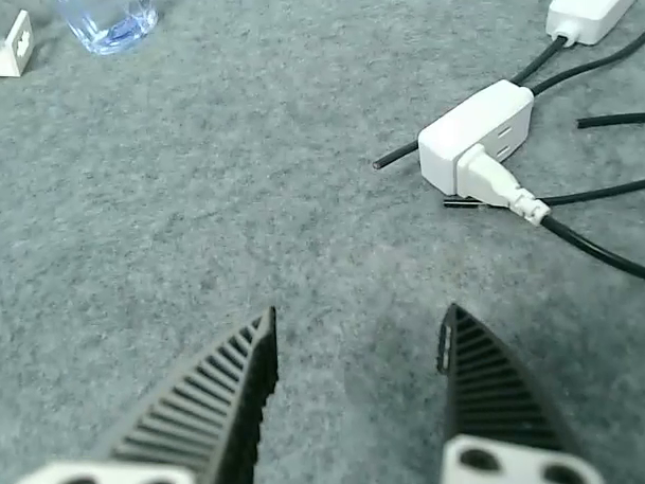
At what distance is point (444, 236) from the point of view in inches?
7.26

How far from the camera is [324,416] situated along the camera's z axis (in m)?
0.163

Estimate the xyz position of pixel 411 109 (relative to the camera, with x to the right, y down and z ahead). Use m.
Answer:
(0.041, -0.061, 0.219)

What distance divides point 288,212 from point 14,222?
0.143 m

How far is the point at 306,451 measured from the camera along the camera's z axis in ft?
0.522

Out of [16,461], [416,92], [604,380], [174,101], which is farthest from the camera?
[174,101]

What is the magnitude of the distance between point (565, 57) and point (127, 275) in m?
0.217

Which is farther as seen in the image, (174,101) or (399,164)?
(174,101)

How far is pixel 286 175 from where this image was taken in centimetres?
21.6

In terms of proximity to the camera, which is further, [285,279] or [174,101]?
[174,101]

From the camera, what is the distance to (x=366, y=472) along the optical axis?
0.152 m

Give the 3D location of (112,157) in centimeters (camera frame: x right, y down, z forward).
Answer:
(-10.8, -4.3, 24.7)

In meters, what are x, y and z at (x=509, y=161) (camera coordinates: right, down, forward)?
(0.076, -0.033, 0.193)

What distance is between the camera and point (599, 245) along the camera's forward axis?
0.557 ft

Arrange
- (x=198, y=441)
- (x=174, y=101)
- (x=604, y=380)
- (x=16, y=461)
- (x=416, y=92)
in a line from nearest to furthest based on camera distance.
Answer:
(x=198, y=441) → (x=604, y=380) → (x=16, y=461) → (x=416, y=92) → (x=174, y=101)

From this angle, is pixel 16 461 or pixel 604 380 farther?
pixel 16 461

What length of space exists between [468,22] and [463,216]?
0.370ft

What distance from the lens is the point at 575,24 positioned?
210 mm

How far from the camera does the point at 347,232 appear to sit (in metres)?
0.195

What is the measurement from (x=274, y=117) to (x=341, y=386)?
5.29 inches

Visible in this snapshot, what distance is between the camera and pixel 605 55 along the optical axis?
21.0cm

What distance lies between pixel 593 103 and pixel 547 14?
0.199 ft

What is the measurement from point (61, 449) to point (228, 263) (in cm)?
9.2
